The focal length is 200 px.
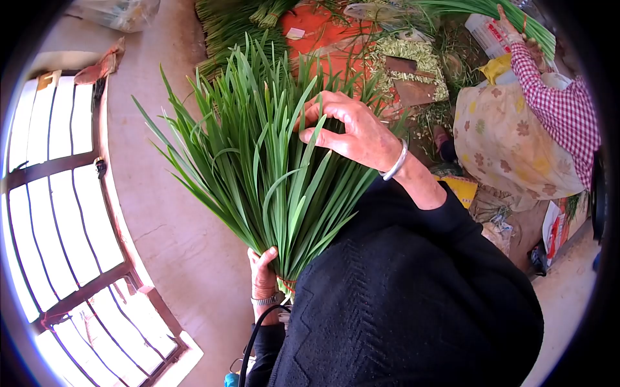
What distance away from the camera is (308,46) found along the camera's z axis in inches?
44.41

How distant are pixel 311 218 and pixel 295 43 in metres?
1.407

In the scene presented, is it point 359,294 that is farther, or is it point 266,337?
point 266,337

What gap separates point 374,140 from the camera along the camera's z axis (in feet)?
0.636

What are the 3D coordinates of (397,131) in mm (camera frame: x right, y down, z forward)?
(585, -405, 1107)

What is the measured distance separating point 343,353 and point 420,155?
129.0cm

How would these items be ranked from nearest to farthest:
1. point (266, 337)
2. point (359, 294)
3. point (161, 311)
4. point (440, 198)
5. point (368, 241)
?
point (359, 294)
point (440, 198)
point (368, 241)
point (266, 337)
point (161, 311)

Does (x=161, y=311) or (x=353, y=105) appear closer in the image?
(x=353, y=105)

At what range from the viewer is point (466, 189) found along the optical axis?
31.91 inches

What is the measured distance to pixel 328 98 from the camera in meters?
0.221

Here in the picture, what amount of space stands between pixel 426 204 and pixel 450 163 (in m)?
1.052

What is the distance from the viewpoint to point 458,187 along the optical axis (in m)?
0.822

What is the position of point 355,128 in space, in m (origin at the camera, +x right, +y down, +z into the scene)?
(0.054, -0.071, 0.198)

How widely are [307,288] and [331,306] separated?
2.77 inches

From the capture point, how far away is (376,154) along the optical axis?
19.6 cm

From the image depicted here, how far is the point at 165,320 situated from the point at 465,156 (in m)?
1.444

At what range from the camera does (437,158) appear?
42.01 inches

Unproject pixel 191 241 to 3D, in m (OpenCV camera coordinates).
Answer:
(-0.521, 0.212, 0.788)

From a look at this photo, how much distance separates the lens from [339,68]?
3.603ft

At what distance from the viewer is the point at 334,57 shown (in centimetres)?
107.3

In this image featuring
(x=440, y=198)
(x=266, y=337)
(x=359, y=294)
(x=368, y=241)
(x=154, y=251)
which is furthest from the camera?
(x=154, y=251)

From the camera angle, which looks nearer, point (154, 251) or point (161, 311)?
point (161, 311)

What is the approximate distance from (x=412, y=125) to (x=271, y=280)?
119.4cm
